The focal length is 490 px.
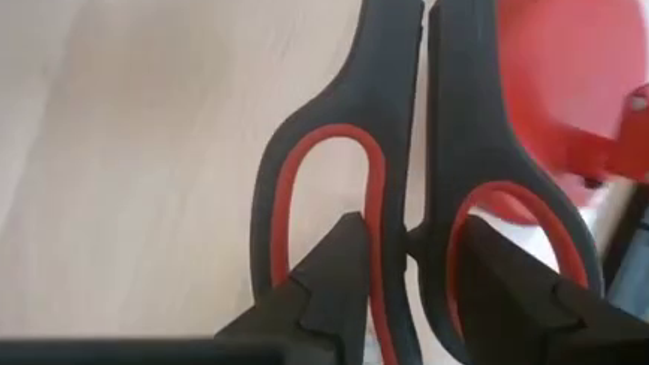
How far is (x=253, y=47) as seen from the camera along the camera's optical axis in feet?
0.611

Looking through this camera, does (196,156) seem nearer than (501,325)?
No

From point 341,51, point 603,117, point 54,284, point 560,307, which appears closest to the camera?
point 560,307

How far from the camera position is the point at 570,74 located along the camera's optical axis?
239mm

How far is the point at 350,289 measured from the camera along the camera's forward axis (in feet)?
0.216

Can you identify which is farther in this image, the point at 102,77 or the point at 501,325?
the point at 102,77

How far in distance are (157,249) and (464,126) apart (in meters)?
0.142

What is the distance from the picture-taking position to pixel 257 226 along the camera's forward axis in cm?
9.5

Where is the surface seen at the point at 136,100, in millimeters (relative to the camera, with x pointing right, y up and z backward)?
(-66, 29, -173)

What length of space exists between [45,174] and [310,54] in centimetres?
10.6

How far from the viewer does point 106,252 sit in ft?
0.609

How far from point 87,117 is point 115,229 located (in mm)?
43

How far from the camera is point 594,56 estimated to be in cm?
24.4

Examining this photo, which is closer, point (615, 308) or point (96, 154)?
point (615, 308)

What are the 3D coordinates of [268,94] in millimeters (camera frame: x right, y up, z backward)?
(-22, 36, -195)

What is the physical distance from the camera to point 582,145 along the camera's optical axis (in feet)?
0.840

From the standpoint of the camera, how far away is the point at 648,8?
30.0 centimetres

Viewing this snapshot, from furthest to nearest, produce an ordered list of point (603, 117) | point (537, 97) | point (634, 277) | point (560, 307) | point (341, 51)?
1. point (634, 277)
2. point (603, 117)
3. point (537, 97)
4. point (341, 51)
5. point (560, 307)

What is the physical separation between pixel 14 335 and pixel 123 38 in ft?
0.367

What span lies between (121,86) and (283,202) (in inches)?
4.09

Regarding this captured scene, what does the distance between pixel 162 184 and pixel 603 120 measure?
0.781 ft

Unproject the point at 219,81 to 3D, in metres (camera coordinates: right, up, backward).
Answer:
(-0.040, 0.039, -0.184)

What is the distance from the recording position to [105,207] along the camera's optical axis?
0.590 ft
